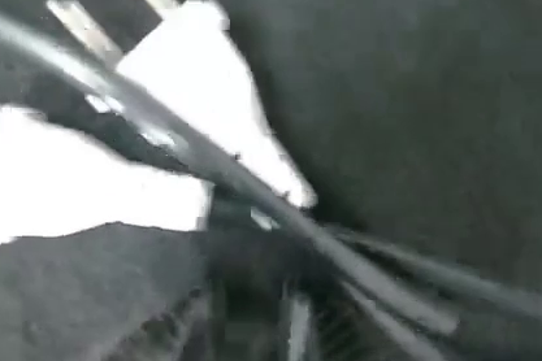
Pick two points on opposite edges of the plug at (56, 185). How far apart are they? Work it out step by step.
Real span ≈ 1.9 cm
Opposite edges: (52, 124), (60, 236)
Span in pixels = sqrt((60 - 52)^2 + (236 - 124)^2) = 112 px
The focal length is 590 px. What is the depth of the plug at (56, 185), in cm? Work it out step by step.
Depth = focal length * real span / span in pixels = 590 * 1.9 / 112 = 10.0 cm
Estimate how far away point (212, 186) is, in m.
0.10
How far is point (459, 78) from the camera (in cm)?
9.4
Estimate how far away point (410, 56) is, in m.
0.09
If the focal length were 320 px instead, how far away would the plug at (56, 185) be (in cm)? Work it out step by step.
Depth = focal length * real span / span in pixels = 320 * 1.9 / 112 = 5.4 cm
